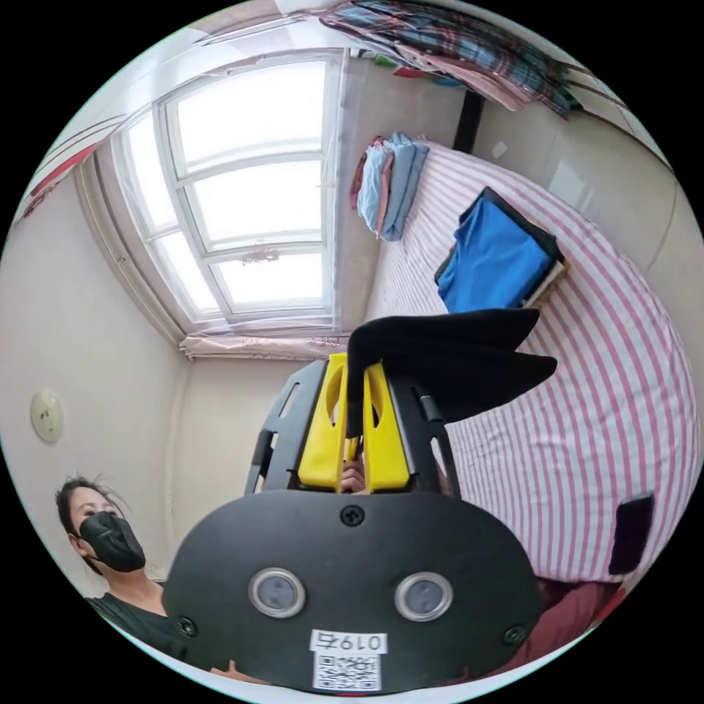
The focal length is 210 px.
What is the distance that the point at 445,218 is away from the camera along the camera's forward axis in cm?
71.1

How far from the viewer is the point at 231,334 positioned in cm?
261.5

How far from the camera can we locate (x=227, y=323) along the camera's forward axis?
265.6cm

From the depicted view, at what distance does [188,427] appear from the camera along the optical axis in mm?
2499

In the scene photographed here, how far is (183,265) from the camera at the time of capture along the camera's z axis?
1.90m

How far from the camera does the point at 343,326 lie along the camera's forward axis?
281.1cm

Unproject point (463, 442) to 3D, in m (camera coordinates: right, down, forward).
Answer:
(0.469, 0.368, 0.775)

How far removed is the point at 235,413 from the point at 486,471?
3.06 metres

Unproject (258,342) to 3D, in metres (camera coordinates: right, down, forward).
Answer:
(-1.276, -0.193, 2.543)

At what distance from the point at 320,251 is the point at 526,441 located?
2.27 meters

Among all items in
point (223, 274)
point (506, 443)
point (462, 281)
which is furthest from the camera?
point (223, 274)

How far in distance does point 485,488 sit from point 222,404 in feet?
10.72

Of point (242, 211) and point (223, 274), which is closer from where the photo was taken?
point (242, 211)

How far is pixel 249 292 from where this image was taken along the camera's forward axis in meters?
2.46

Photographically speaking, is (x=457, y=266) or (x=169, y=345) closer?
(x=457, y=266)

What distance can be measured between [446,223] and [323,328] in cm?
225.9

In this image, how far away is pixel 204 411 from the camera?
2.63 m

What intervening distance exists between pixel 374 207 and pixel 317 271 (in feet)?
4.59

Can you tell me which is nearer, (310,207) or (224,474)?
(310,207)

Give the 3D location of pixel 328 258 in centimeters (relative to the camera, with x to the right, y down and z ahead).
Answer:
(-28.6, -105.5, 204.0)

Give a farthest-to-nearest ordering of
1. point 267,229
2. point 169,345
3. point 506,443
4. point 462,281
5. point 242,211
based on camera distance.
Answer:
point 169,345, point 267,229, point 242,211, point 506,443, point 462,281

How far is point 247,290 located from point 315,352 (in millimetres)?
1262

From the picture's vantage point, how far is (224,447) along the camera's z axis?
242.7 cm
